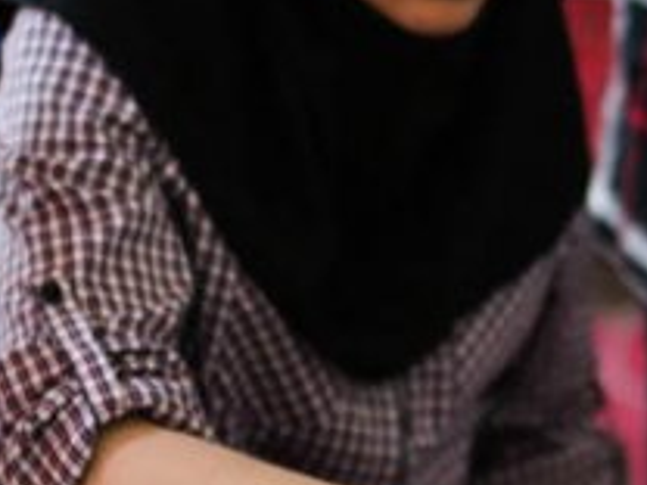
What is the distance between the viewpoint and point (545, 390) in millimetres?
2235

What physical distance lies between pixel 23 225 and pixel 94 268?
0.05 metres

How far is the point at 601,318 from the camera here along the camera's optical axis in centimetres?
428

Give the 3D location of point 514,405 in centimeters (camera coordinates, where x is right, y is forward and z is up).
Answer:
(14, 223, -12)

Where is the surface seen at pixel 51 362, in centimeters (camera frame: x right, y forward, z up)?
(-16, 182, -7)

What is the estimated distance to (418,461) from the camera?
2093 mm

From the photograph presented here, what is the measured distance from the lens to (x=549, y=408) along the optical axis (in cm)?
224

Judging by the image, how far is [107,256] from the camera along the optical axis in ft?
6.13

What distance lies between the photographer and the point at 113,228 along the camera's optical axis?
188 centimetres

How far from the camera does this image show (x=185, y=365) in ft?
6.16

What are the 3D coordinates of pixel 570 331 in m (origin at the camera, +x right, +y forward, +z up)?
(0.18, 2.24, -0.07)

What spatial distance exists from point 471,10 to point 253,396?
29cm

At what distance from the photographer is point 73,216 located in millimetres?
1876

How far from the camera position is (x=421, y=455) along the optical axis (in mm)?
2097
